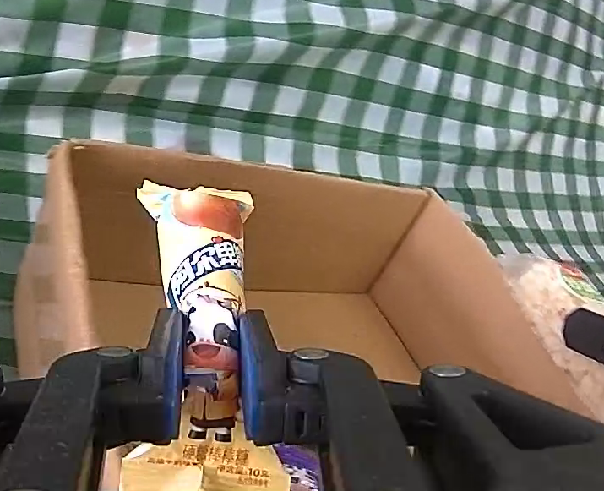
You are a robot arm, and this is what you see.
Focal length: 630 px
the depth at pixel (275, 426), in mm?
105 mm

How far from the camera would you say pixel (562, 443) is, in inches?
3.2 in

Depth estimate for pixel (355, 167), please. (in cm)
71.6 cm

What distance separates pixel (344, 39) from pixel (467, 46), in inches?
8.2 in

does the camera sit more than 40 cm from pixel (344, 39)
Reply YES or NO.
YES

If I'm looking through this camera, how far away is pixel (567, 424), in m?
0.083 m

